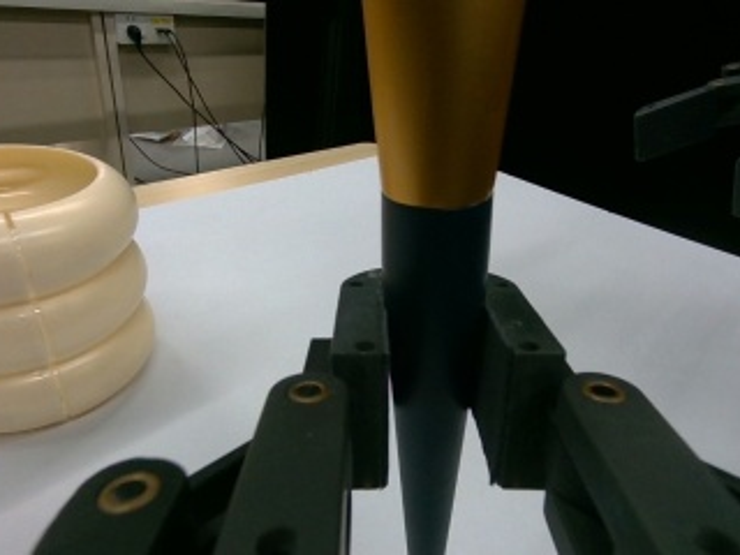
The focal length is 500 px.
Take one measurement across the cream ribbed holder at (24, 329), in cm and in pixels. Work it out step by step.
Actual size ≈ 12.6 cm
Opposite edges: (24, 146), (24, 428)
Size in pixels = 428 - 146 = 282 px
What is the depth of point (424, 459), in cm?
8.9
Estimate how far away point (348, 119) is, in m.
1.37
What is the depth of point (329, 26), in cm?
128.1
